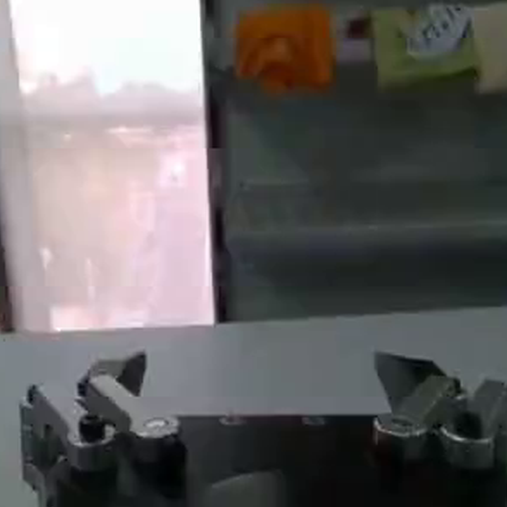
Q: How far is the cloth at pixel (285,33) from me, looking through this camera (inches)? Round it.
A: 41 inches
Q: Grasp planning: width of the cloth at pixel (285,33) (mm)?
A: 179 millimeters
